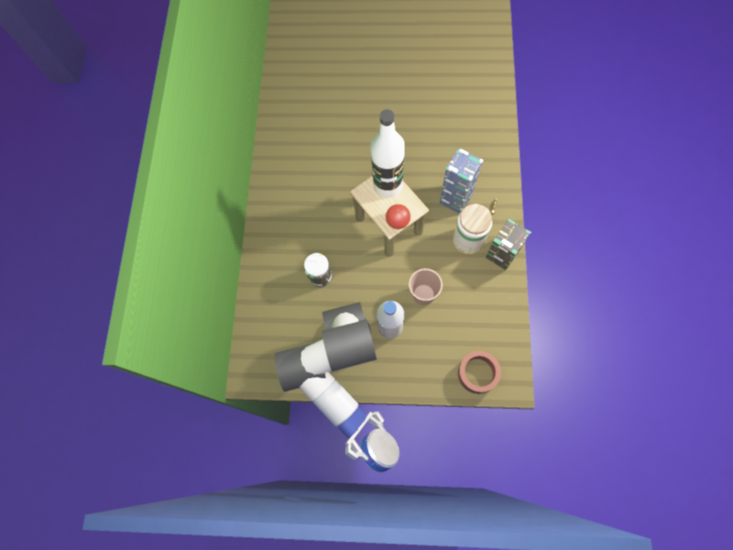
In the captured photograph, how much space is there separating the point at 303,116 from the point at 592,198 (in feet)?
5.015

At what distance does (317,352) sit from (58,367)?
5.906 ft

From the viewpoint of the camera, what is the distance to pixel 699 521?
211.2 centimetres

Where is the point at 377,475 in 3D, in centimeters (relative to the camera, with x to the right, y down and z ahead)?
(4.2, 80.4, 221.5)

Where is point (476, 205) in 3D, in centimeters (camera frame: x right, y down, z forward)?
(27.8, -17.4, 139.1)

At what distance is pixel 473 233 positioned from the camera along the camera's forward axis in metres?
1.376

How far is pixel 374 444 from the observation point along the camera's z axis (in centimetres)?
116.4

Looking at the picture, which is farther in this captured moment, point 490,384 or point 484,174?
point 484,174

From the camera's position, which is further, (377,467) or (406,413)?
(406,413)

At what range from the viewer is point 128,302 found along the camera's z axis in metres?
0.890

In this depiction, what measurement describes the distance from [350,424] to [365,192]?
23.00 inches

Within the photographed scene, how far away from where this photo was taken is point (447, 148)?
161.4 cm

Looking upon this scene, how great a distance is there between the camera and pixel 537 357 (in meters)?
2.336

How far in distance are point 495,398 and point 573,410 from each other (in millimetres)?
1054

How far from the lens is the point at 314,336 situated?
4.765 ft

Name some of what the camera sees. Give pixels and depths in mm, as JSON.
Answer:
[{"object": "bottle", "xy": [388, 158], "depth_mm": 1226}, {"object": "jar", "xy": [472, 228], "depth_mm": 1372}]

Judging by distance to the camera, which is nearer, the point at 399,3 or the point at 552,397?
the point at 399,3

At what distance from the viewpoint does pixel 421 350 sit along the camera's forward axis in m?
1.428
